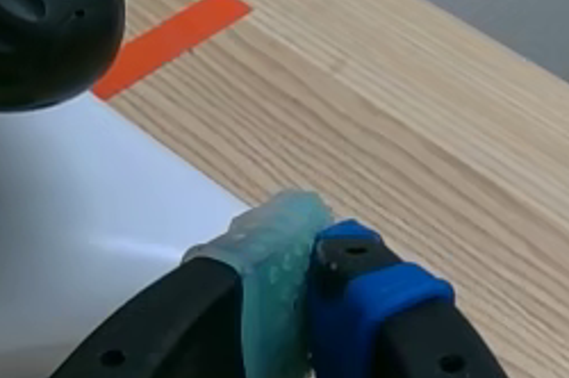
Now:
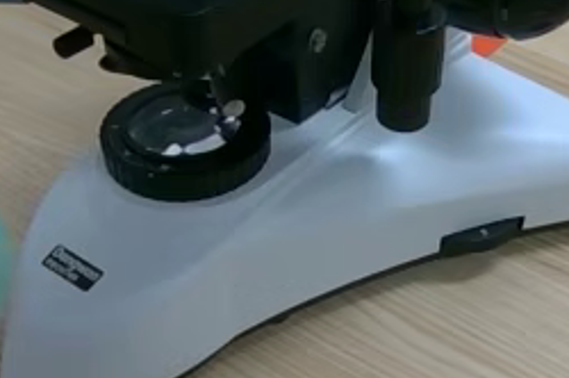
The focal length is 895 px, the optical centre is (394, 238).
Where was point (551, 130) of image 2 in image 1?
[139, 240]
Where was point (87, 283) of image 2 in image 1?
out of view
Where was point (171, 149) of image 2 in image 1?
out of view
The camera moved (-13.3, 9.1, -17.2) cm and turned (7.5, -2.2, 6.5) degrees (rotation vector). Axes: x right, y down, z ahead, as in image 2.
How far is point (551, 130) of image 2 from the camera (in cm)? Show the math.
Match in image 1: (139, 240)
Lens distortion: small
With the camera's turn undone = (139, 240) rotated by (-7.5, 2.2, -6.5) degrees = (182, 384)
Disparity in x = 182 - 551 = -369 px
Pixels from centre = 182 - 394 = -212 px
Depth = (focal length * move right - pixels from centre * move ahead) / disparity = (895 * (-13.3) - (-212) * (-17.2)) / (-369) = (-11903.5 - 3646.4) / (-369) = -15549.9 / (-369) = 42.1 cm
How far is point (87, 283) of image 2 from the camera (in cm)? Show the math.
Match in image 1: out of view, so can't triangulate
Estimated depth ≈ 32.6 cm
